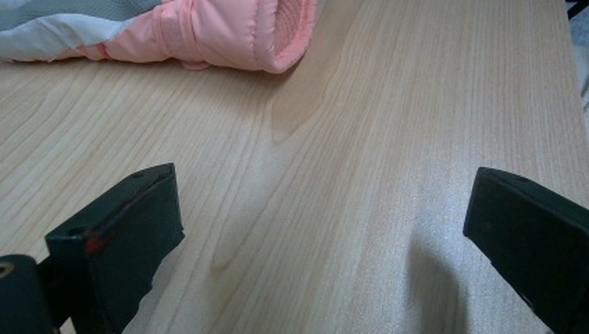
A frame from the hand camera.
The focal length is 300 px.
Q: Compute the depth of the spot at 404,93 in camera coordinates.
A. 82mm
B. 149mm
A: B
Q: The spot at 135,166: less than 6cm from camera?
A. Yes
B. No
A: B
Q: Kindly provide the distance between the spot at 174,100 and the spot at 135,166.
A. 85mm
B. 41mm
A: B
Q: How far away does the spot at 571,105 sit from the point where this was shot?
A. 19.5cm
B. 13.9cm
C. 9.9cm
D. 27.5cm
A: B
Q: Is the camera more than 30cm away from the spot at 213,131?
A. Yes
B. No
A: B
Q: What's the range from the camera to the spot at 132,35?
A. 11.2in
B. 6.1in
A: B
